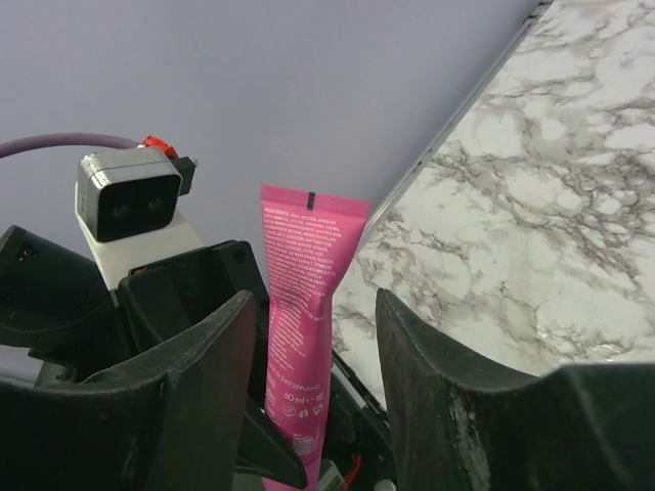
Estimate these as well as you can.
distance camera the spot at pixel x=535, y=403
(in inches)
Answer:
1.5
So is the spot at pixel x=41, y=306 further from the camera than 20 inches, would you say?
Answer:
no
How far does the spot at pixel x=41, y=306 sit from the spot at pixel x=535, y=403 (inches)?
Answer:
10.8
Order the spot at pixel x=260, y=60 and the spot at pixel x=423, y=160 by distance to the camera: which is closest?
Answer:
spot at pixel x=260, y=60
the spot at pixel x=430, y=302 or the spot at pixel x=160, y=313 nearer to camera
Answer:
spot at pixel x=160, y=313
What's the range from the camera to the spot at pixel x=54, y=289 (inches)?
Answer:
9.3
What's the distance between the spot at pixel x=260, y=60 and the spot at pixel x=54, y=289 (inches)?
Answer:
17.0
